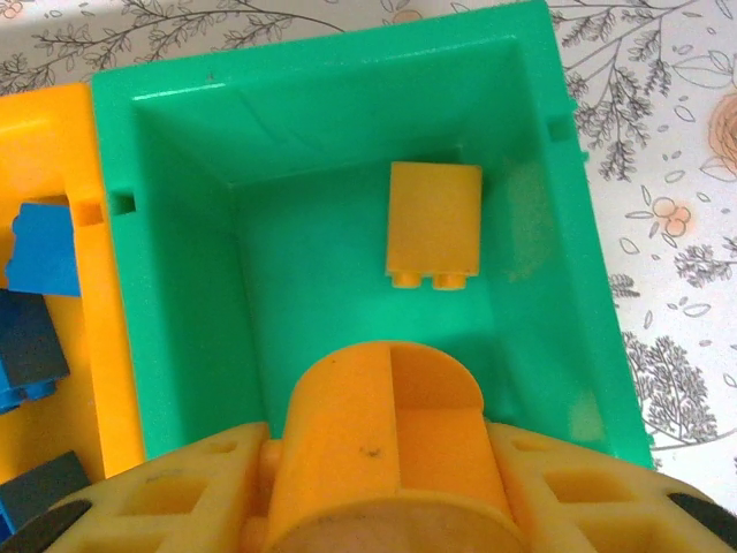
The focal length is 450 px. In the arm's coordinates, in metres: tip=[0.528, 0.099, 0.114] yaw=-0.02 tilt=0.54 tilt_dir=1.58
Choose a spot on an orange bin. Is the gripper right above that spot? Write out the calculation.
Orange bin: pixel (50, 164)
Spot straight below the gripper: (377, 447)
Error right in the picture ≈ -0.099 m
Error up in the picture ≈ 0.075 m
Picture right, in the arm's axes = (cos(yaw), sin(yaw)) = (cos(-0.02), sin(-0.02)) = (1.000, -0.020)
Picture up, in the arm's axes = (-sin(yaw), cos(yaw)) = (0.020, 1.000)
Move = error right × picture right + error up × picture up = -0.099 × (1.000, -0.020) + 0.075 × (0.020, 1.000) = (-0.098, 0.077) m
Goal = tip + move = (0.528, 0.099) + (-0.098, 0.077) = (0.430, 0.176) m
Distance to move = √((-0.098)² + 0.077²) = 0.125 m
Lined up (within 0.02 m)? 0.125 ≥ 0.02, so no
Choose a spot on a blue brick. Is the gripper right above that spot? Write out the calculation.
Blue brick: pixel (42, 267)
Spot straight below the gripper: (377, 447)
Error right in the picture ≈ -0.118 m
Error up in the picture ≈ 0.047 m
Picture right, in the arm's axes = (cos(yaw), sin(yaw)) = (cos(-0.02), sin(-0.02)) = (1.000, -0.020)
Picture up, in the arm's axes = (-sin(yaw), cos(yaw)) = (0.020, 1.000)
Move = error right × picture right + error up × picture up = -0.118 × (1.000, -0.020) + 0.047 × (0.020, 1.000) = (-0.117, 0.049) m
Goal = tip + move = (0.528, 0.099) + (-0.117, 0.049) = (0.411, 0.148) m
Distance to move = √((-0.117)² + 0.049²) = 0.127 m
Lined up (within 0.02 m)? 0.127 ≥ 0.02, so no
